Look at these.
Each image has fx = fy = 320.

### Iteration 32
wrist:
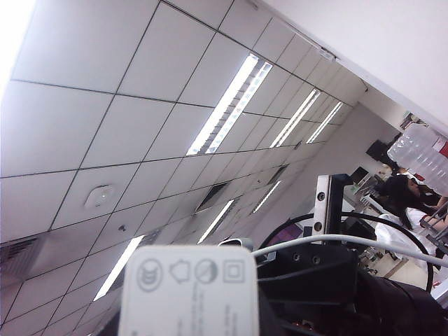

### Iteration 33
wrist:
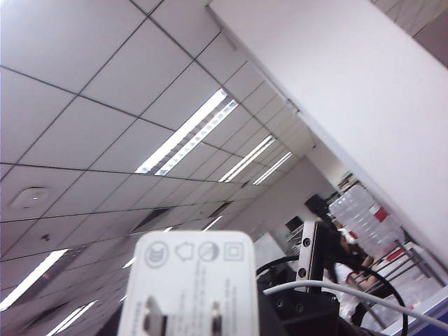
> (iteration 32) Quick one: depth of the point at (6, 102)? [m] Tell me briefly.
The depth at the point at (6, 102) is 1.44 m.
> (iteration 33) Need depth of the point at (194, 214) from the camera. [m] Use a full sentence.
The distance between the lens and the point at (194, 214) is 5.13 m.
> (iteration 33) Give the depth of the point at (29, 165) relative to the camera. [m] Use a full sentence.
The point at (29, 165) lies at roughly 2.05 m from the camera.
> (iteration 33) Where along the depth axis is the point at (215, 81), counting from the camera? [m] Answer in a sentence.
The camera's distance to the point at (215, 81) comes out to 2.63 m.
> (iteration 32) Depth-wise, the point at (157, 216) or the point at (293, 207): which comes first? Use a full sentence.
Comparing how far the point at (157, 216) and the point at (293, 207) are from the camera, the nearer is the point at (157, 216).
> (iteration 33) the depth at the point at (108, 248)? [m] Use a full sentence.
The point at (108, 248) has a depth from the camera of 4.20 m.
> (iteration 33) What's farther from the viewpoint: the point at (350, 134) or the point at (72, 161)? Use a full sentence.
When the point at (350, 134) and the point at (72, 161) are compared by camera distance, the farther is the point at (72, 161).
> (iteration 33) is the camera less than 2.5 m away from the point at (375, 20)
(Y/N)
Y.
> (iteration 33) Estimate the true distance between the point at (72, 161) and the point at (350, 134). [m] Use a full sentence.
The estimated distance from the point at (350, 134) to the point at (72, 161) is 1.89 m.
